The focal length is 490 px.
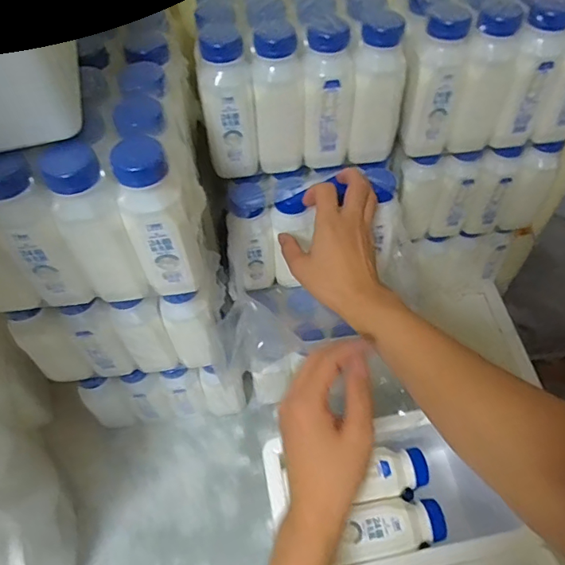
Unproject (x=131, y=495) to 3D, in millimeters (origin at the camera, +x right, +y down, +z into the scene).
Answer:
(-199, 280, 639)

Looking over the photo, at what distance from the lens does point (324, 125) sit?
0.506 meters

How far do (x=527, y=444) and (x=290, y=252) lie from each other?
0.895ft

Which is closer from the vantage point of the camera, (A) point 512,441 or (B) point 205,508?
(A) point 512,441

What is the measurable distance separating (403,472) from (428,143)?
0.355 meters

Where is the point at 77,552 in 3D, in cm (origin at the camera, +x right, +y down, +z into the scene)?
(-25.0, 33.0, 59.3)

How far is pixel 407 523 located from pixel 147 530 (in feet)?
1.101

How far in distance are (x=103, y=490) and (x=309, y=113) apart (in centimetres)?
54.2

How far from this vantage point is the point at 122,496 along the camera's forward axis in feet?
2.095

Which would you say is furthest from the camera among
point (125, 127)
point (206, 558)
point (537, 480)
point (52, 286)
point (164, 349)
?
point (206, 558)

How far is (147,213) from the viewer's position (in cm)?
36.6

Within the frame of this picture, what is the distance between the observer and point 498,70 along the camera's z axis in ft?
1.579

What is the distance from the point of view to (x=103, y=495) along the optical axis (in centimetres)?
64.0

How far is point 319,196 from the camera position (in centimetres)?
48.1

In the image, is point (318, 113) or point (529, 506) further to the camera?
point (318, 113)

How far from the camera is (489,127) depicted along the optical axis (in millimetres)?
539

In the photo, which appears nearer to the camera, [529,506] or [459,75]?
[529,506]

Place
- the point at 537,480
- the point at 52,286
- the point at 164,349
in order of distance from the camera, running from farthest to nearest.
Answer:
the point at 164,349 > the point at 52,286 > the point at 537,480

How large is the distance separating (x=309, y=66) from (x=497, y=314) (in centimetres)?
51.2

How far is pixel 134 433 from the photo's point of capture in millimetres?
692

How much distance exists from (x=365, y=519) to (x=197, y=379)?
10.02 inches

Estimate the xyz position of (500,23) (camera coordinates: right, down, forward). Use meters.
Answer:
(0.202, -0.239, 0.449)

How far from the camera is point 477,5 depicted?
0.460m
